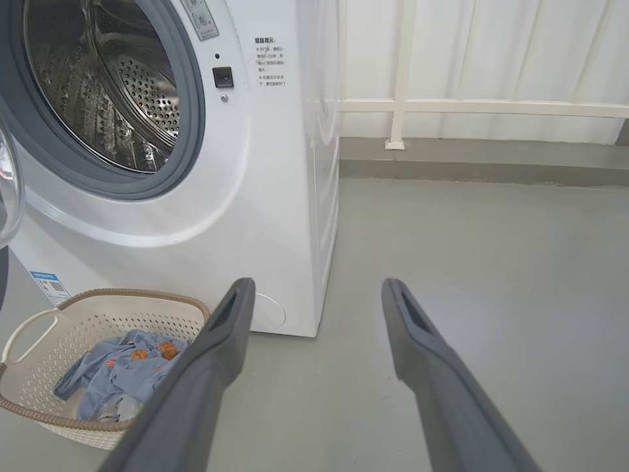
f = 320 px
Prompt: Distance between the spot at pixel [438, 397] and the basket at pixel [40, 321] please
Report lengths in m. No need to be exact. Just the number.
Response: 0.62

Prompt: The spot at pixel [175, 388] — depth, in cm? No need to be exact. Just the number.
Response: 6

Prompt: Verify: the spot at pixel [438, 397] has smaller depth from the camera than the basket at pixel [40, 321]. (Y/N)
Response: Y

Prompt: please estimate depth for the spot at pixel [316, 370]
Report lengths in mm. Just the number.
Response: 547

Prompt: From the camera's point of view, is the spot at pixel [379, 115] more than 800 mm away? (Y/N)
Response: Y

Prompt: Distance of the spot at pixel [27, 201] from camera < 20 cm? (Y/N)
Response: N

